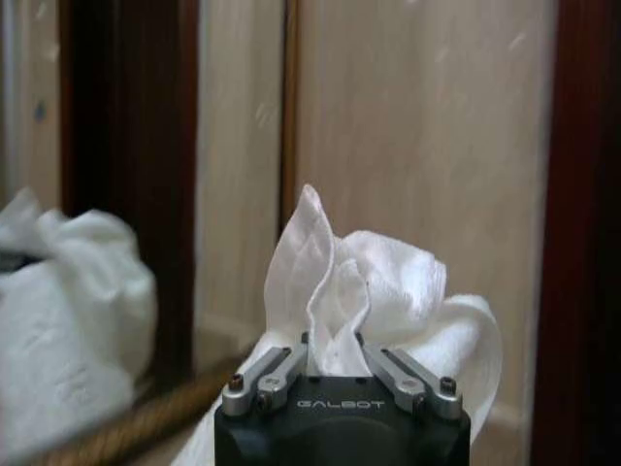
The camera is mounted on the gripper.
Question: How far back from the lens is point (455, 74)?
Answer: 53.5 cm.

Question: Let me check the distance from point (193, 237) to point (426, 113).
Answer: 59.2 cm.

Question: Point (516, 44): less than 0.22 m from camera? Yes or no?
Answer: No.

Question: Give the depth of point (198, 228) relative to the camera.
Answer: 80.7 cm.

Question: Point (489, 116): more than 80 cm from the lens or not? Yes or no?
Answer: No.

